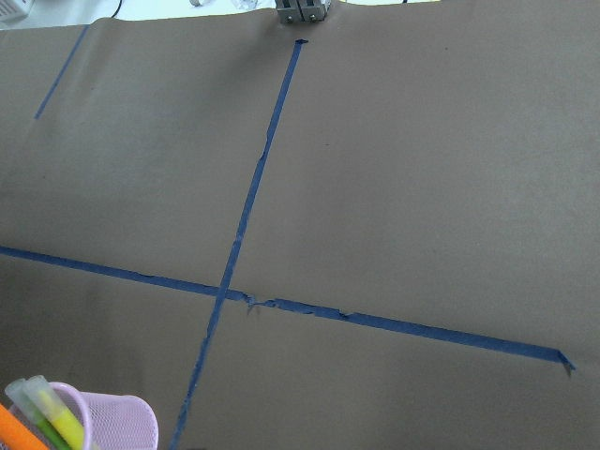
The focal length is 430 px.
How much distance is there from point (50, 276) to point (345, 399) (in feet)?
1.249

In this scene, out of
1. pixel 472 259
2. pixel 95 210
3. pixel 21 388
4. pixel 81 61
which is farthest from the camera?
pixel 81 61

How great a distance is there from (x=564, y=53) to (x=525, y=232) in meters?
0.208

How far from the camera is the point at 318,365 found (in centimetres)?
38.8

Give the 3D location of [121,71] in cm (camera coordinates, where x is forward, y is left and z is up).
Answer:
(64.4, 26.7, 22.6)

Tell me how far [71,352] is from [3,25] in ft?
2.966

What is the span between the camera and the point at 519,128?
0.428 meters

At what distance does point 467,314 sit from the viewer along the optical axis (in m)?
0.371

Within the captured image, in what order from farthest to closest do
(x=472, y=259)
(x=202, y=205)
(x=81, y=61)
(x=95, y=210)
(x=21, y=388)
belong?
(x=81, y=61)
(x=95, y=210)
(x=202, y=205)
(x=472, y=259)
(x=21, y=388)

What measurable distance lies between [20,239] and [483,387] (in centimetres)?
56.3

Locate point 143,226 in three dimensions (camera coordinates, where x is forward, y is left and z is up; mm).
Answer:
(510, 185, -3)

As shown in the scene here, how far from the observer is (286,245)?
0.447 meters

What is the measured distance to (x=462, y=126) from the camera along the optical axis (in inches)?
17.61

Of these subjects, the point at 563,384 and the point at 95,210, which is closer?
the point at 563,384

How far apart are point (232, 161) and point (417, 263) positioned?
0.246 m

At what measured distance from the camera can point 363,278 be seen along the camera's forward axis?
0.410m

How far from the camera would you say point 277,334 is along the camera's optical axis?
411mm

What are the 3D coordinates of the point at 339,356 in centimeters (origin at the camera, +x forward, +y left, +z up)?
(38.6, -3.4, -11.9)

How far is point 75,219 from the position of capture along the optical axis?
0.546 metres

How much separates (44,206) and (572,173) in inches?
24.12

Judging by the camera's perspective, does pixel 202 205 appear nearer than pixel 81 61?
Yes

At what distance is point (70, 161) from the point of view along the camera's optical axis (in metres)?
0.593

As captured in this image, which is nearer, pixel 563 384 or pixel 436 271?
pixel 563 384
